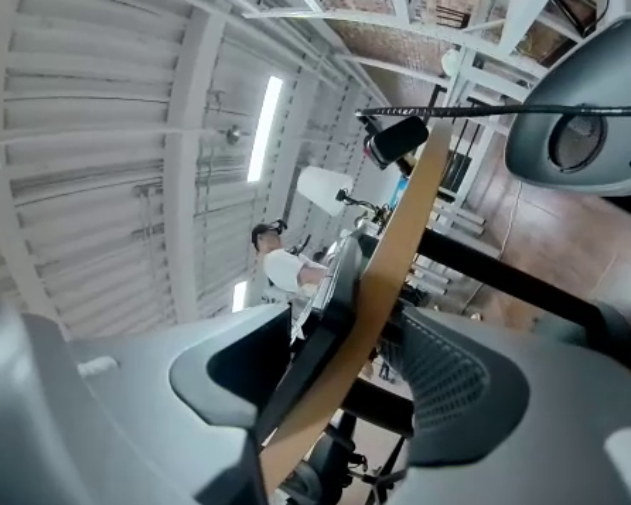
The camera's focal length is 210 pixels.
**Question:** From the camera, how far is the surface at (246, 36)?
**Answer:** 66.1 in.

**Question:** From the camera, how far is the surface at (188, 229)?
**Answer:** 94.5 in.

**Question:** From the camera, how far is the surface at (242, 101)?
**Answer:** 90.1 in.

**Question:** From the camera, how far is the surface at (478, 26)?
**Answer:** 15.6 in.

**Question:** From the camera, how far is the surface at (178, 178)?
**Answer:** 76.0 in.

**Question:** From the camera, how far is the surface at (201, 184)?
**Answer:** 101.6 in.

